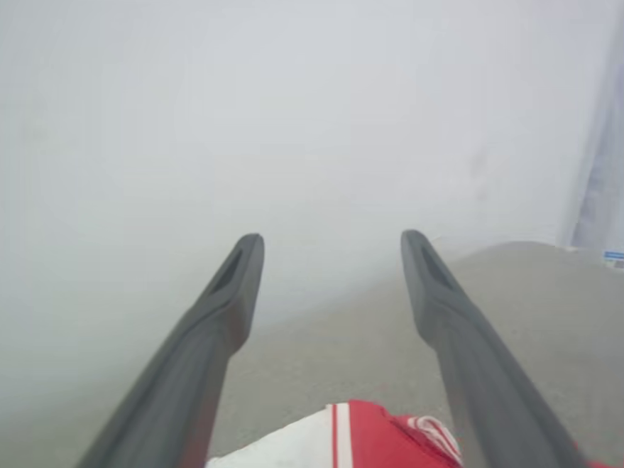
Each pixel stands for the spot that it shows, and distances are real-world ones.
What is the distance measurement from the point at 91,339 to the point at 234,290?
50.1 cm

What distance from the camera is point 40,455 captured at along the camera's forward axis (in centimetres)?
31.4

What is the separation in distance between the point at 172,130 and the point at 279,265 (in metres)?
0.25

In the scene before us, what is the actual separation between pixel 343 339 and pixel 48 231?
36.6 centimetres

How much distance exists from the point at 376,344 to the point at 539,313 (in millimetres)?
225

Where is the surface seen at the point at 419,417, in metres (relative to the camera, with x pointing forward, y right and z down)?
(0.299, 0.093, 0.160)

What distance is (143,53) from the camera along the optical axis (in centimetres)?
39.9

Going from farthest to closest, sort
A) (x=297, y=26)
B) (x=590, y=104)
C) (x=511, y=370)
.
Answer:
(x=590, y=104) > (x=297, y=26) > (x=511, y=370)

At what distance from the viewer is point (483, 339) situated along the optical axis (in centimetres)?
6.7

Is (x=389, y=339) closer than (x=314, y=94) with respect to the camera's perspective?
Yes

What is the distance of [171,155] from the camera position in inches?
17.64

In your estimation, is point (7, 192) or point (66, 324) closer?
point (7, 192)

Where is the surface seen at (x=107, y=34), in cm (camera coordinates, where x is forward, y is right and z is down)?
(38.0, -22.1, -21.5)

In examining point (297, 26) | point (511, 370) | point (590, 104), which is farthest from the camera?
point (590, 104)

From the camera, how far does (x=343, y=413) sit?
11.63 inches

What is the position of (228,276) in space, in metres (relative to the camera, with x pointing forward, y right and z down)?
(0.096, -0.022, 0.011)

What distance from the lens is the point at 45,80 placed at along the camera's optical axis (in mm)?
376

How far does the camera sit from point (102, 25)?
0.38m

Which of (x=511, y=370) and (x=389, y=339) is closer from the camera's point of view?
(x=511, y=370)

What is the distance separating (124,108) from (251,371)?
32.9cm

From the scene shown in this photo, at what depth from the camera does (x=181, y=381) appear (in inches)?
2.67

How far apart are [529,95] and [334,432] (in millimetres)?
723

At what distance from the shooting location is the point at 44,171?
404 millimetres
